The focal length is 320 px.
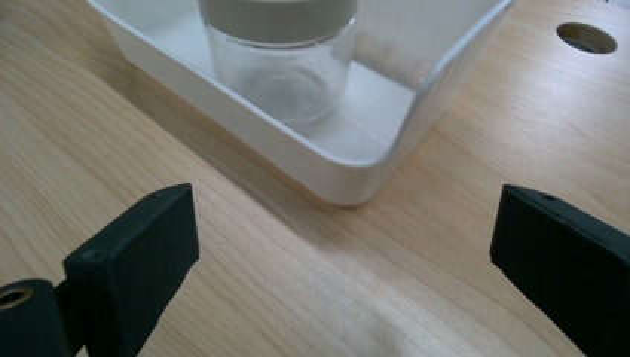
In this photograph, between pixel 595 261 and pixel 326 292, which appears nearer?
pixel 595 261

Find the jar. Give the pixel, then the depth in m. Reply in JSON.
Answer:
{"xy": [287, 63], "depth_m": 0.155}

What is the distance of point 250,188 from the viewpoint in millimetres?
185

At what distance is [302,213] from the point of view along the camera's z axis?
0.580 ft

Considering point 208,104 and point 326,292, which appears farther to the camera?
point 208,104

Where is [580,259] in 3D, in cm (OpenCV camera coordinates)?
(5.6, 1.7, 6.7)

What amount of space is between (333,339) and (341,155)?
103 mm

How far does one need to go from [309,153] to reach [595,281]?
0.100 metres

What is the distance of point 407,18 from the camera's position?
216 millimetres

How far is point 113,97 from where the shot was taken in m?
0.223

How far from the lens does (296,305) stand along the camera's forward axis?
5.89 inches

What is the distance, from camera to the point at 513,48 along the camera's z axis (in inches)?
10.81

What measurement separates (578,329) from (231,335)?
0.406 ft

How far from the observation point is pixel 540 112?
0.230 metres

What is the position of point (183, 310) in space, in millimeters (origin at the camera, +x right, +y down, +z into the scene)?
(-60, 60, 147)

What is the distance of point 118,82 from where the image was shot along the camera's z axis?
0.764 ft

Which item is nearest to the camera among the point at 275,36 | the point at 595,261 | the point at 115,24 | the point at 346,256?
the point at 595,261

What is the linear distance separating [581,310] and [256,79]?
151mm
